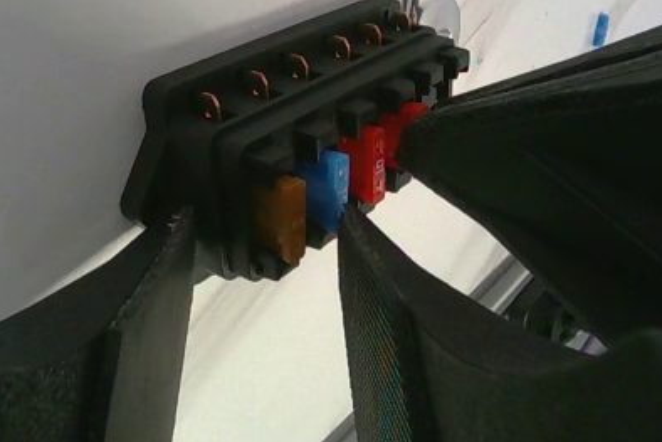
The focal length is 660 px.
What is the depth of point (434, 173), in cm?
16.0
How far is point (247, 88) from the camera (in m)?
0.16
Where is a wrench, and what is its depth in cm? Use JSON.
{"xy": [430, 5], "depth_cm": 22.5}
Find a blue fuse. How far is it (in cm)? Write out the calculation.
Pixel: (326, 178)
Endpoints: (322, 152), (322, 227)
Size in pixels = 227 - 152 = 75 px
True size ≈ 1.8 cm
Depth = focal length · true size / size in pixels = 660 · 1.8 / 75 = 15.8 cm
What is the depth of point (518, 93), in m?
0.14
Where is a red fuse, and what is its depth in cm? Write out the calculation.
Pixel: (363, 150)
Endpoints: (362, 126), (362, 200)
Size in pixels = 200 - 126 = 74 px
True size ≈ 1.9 cm
Depth = focal length · true size / size in pixels = 660 · 1.9 / 74 = 16.9 cm
